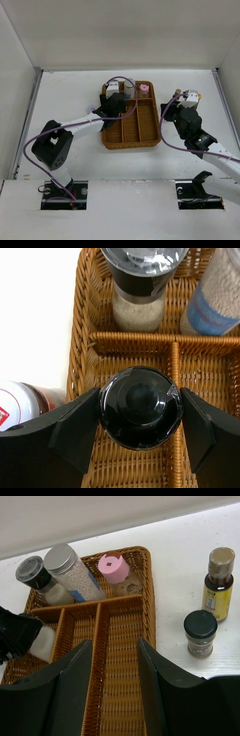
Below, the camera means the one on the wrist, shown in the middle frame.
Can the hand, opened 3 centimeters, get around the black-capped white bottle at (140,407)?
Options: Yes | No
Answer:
No
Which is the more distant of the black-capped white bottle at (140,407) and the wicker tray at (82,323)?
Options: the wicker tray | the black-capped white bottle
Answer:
the wicker tray
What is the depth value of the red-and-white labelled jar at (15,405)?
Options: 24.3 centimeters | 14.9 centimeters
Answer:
14.9 centimeters
